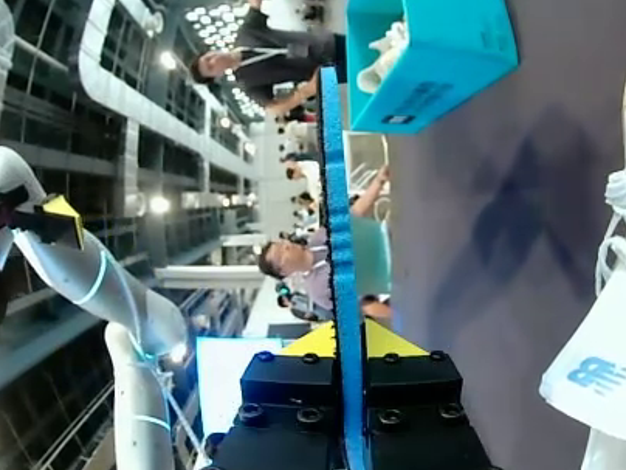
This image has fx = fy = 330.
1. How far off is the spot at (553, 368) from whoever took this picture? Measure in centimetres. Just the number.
10.2
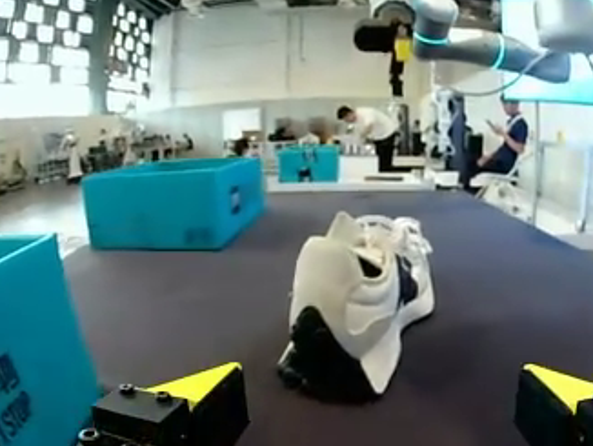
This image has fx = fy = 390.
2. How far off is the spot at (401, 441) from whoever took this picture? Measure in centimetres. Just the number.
22.0
